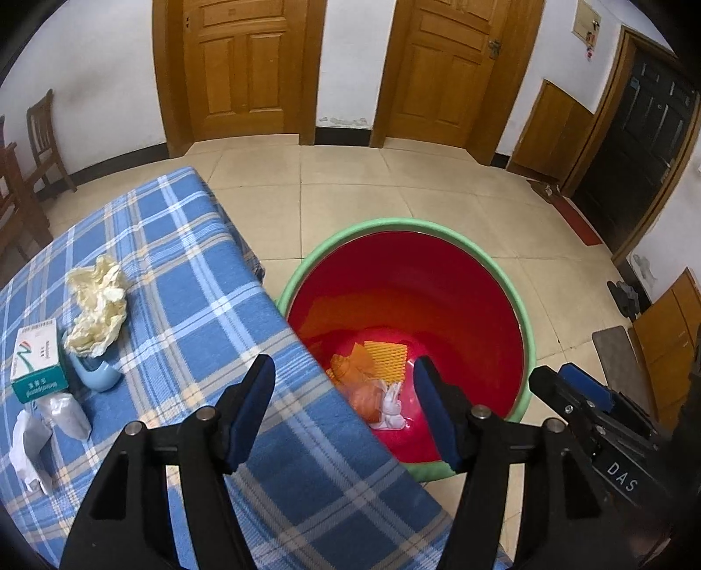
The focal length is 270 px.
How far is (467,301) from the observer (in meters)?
0.306

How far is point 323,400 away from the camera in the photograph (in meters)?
0.149

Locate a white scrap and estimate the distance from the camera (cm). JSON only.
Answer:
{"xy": [390, 409], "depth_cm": 37.7}

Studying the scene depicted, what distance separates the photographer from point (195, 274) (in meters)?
0.192

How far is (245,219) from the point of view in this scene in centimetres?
105.9

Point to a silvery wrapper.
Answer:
(65,414)

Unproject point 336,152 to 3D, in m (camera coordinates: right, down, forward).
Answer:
(-0.064, -0.831, 1.483)

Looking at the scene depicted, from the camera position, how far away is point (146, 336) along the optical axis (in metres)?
0.154

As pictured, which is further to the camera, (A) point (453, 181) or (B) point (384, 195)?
(A) point (453, 181)

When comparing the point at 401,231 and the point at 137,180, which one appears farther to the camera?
the point at 137,180

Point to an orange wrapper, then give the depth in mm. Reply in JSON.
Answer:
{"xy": [350, 372], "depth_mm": 395}

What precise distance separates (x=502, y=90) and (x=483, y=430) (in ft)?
7.208

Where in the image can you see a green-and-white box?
[37, 359]

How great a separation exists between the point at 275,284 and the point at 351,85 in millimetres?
1242

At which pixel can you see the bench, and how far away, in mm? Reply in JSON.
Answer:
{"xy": [210, 307], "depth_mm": 176}

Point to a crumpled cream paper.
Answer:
[99, 307]

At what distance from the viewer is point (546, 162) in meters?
1.685

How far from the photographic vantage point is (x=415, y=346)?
44.8 cm

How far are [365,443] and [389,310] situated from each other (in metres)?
0.277

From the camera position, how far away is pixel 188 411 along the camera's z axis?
5.18 inches

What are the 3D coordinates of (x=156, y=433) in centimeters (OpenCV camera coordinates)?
(-6.3, 4.7, 6.3)

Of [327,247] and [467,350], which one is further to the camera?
[467,350]

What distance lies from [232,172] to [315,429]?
1.470 m
